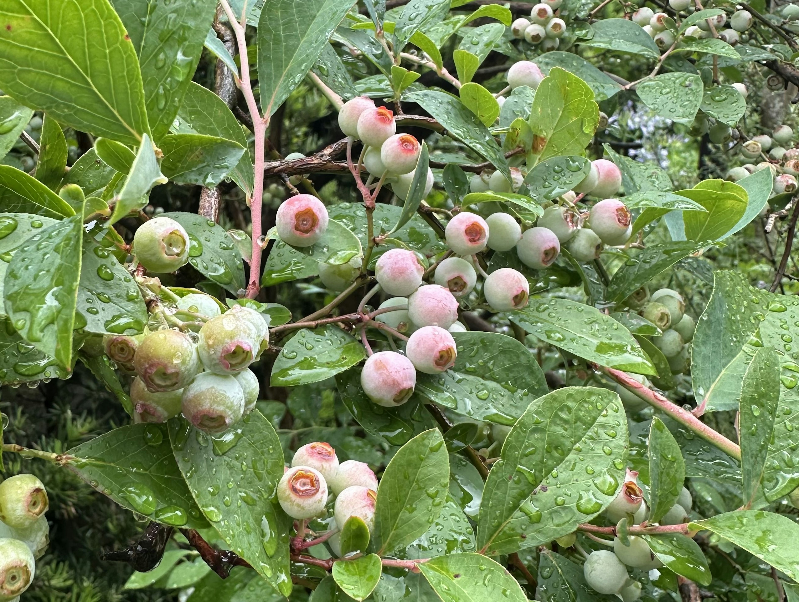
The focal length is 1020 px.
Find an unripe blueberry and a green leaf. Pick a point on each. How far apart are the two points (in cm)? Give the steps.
Unripe blueberry: pixel (166, 360), depth ≈ 19.6 cm
Green leaf: pixel (235, 484), depth ≈ 21.4 cm
Gap across the image ≈ 2.9 cm
Depth gap = 21.4 - 19.6 = 1.8 cm
Straight-line distance = √(gap across the image² + depth gap²) = √(2.9² + 1.8²) = 3.4 cm
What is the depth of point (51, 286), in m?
0.175
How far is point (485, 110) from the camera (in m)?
0.297
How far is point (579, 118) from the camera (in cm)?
29.1
